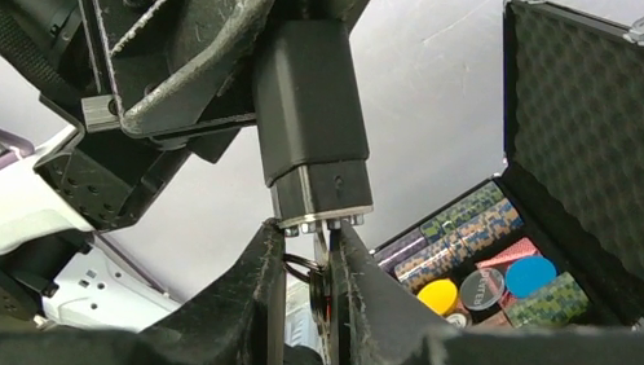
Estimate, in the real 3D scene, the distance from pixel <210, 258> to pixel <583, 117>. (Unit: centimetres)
53.7
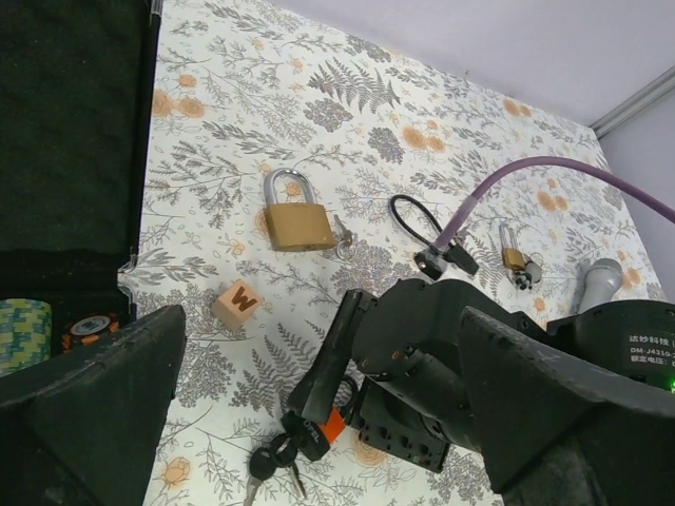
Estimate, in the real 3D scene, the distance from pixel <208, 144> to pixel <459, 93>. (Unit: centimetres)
48.0
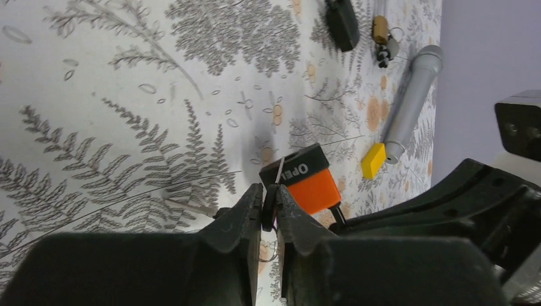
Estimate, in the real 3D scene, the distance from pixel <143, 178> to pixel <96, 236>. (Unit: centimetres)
11.8
